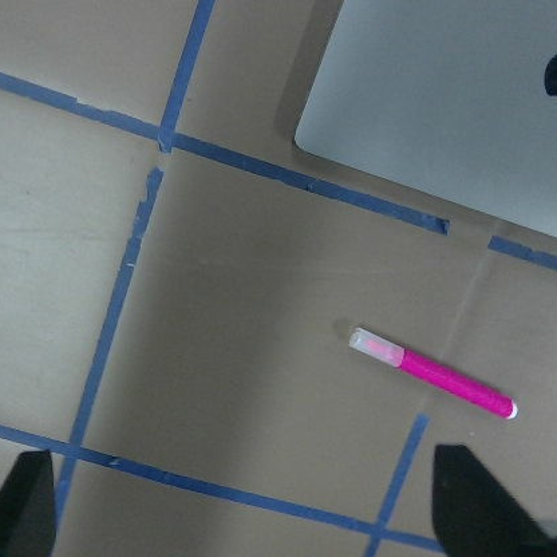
If the hand keeps moving straight where it points, how far until the fingertips are level with the pen?
~0.281m
The gripper must shift which way to line up with the pen, left or right?
Right
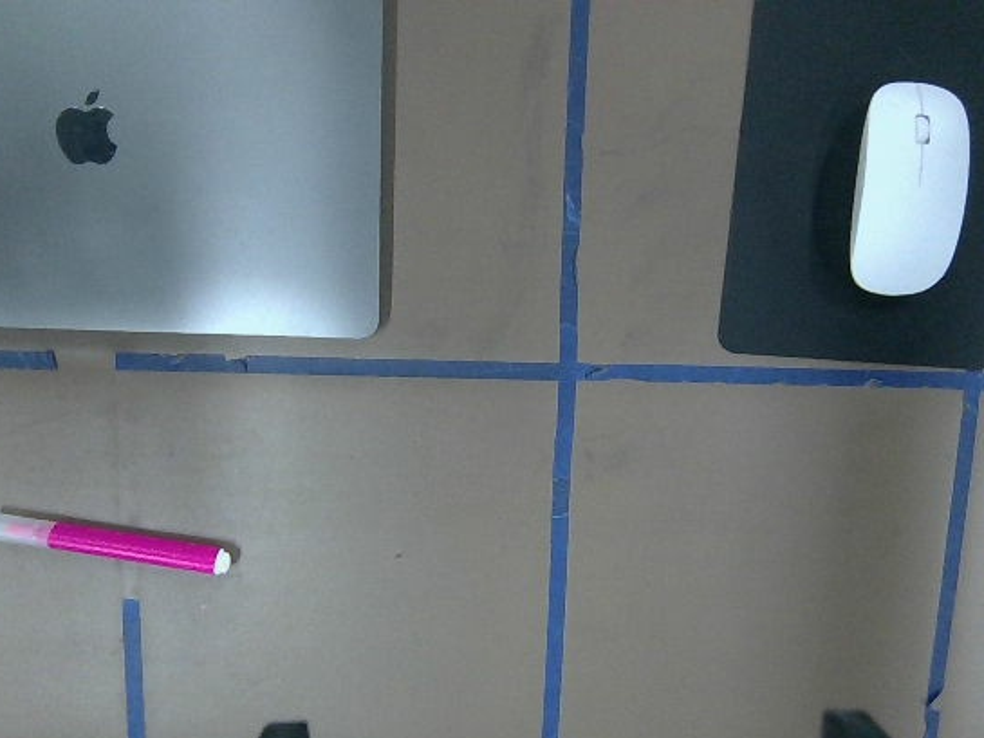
If the hand keeps moving straight where it points, how far until the fingertips are level with the notebook?
~0.296m
The gripper must shift which way to line up with the mouse, left or right?
Right
